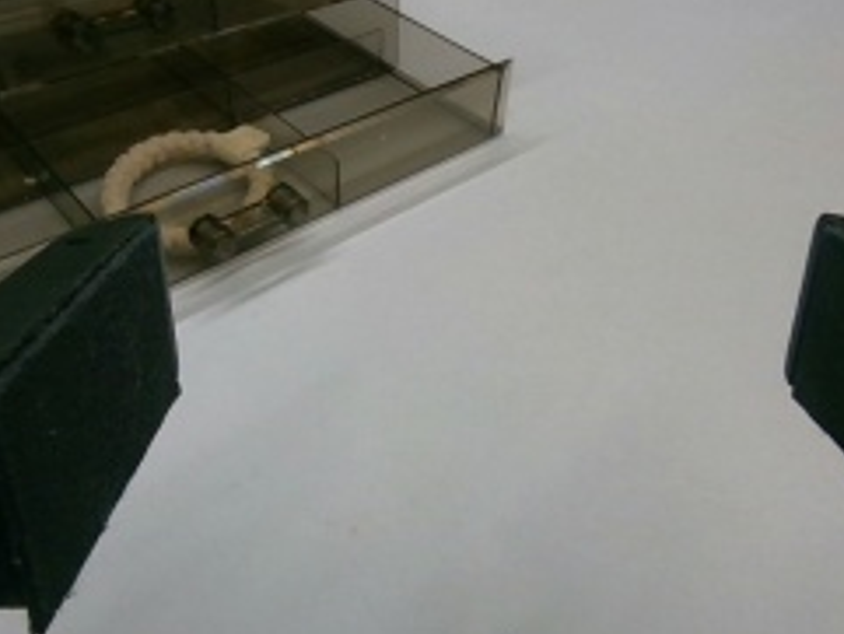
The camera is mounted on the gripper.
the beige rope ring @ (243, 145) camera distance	26.8 cm
